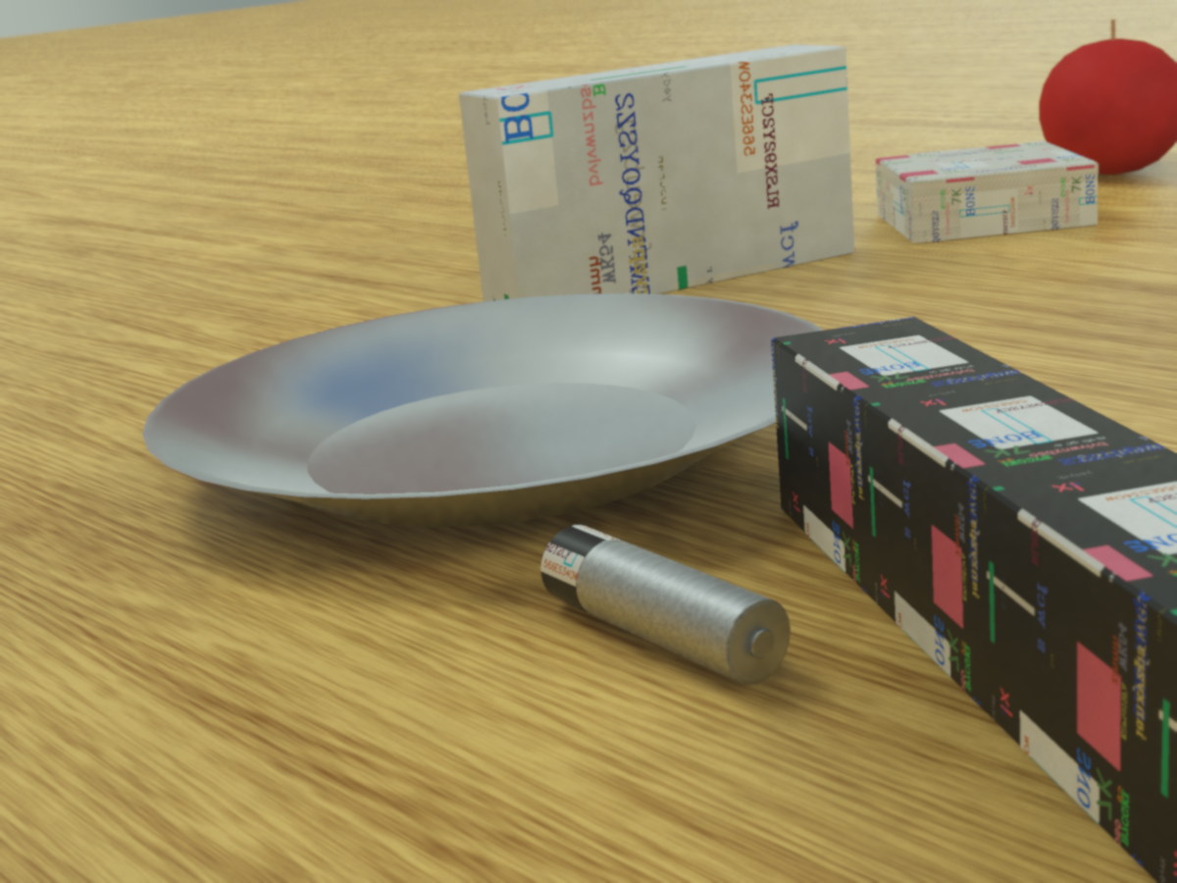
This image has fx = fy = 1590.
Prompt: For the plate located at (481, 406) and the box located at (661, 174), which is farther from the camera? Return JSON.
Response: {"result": "box"}

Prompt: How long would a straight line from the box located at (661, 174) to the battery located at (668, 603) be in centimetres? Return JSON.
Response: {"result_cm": 35.6}

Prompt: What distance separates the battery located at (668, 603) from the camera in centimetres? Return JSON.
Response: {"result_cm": 33.5}

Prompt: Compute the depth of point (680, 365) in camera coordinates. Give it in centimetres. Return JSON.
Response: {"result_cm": 52.9}

